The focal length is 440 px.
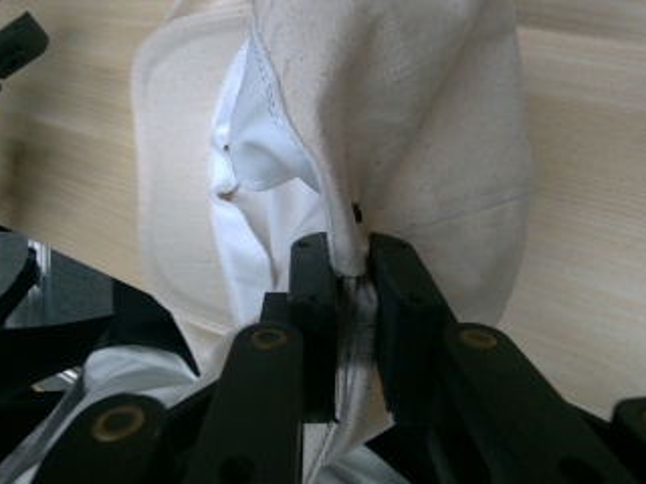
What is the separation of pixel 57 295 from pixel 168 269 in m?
1.167

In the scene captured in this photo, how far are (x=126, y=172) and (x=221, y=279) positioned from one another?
0.112m

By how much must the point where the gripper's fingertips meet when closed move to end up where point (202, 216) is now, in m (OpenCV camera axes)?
(-0.084, -0.023, 0.171)

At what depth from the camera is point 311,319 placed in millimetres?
78

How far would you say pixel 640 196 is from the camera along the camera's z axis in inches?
7.80

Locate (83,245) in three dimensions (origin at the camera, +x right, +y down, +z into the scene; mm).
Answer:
(-193, 2, 347)

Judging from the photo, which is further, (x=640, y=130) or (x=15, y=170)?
(x=15, y=170)

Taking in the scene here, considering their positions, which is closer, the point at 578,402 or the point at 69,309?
the point at 578,402

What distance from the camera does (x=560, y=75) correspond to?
20.1 cm

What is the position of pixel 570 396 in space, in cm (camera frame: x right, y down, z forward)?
(12.7, 7.9, 22.7)

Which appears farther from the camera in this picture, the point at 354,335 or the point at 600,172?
the point at 600,172

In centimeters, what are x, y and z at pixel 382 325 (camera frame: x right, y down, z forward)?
(1.1, 1.6, 8.5)

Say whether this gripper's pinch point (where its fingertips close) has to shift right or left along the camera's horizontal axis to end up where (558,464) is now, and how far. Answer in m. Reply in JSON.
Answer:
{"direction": "right", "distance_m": 0.020}

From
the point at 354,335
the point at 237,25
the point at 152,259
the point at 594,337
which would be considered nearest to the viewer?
the point at 354,335

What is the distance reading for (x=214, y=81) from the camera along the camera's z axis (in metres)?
0.267

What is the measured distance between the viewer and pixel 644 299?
0.206m

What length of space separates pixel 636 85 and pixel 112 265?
34.5cm

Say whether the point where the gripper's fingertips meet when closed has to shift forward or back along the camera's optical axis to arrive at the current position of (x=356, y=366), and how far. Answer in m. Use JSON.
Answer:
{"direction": "back", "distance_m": 0.022}

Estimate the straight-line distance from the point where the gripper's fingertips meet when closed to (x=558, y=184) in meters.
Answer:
0.148

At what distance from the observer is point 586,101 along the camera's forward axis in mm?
199

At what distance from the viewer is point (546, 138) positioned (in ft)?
0.683

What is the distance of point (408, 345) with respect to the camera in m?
0.077

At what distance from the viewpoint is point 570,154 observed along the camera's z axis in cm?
20.5

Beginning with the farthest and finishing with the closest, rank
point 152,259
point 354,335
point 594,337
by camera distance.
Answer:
point 152,259, point 594,337, point 354,335

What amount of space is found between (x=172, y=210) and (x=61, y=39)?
16.1cm

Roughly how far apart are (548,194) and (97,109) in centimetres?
30.1

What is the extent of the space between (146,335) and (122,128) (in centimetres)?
22.3
